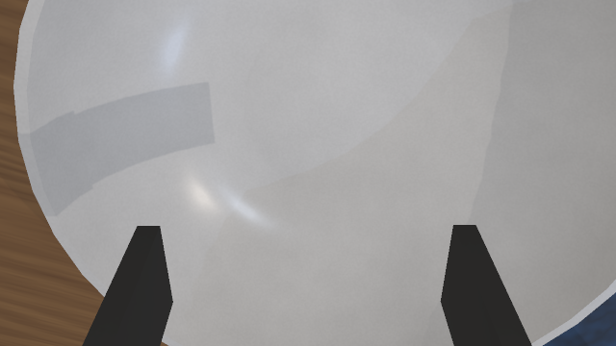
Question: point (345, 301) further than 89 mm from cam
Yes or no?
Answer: yes

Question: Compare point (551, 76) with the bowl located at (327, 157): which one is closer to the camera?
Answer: point (551, 76)

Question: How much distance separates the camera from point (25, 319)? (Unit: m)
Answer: approx. 0.231 m

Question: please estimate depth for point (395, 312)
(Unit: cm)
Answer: approx. 18.7 cm

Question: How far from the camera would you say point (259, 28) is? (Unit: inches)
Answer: approx. 6.2 in

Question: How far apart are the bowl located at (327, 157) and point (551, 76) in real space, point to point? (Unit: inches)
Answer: approx. 2.8 in

